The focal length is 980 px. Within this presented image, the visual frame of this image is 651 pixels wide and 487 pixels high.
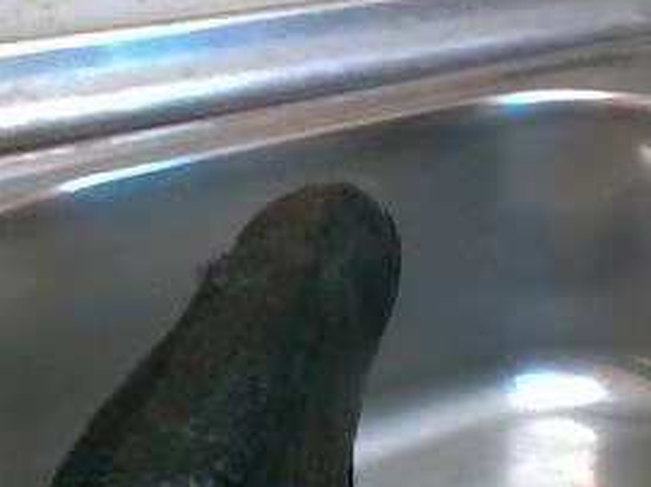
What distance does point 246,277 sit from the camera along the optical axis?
0.263 feet

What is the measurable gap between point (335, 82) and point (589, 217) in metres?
0.119

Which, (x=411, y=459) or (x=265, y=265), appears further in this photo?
(x=411, y=459)

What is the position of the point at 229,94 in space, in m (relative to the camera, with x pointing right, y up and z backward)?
(-0.037, 0.059, -0.392)

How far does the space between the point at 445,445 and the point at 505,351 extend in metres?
0.046

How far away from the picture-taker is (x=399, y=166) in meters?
0.371

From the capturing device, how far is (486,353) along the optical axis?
0.411 m

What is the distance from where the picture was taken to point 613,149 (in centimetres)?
37.4

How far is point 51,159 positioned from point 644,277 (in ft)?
0.763

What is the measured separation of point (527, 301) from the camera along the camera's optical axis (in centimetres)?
40.3

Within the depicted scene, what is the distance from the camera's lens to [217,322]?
7.4 cm

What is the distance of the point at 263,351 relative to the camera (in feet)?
0.232

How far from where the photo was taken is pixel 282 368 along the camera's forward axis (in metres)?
0.070

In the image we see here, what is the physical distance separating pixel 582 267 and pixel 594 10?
127mm

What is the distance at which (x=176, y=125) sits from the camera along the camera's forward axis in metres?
0.379

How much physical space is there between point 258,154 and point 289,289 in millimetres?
281

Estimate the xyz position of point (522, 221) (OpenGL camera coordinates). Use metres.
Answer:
(0.080, 0.008, -0.388)

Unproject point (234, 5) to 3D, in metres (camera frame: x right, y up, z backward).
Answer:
(-0.038, 0.102, -0.422)
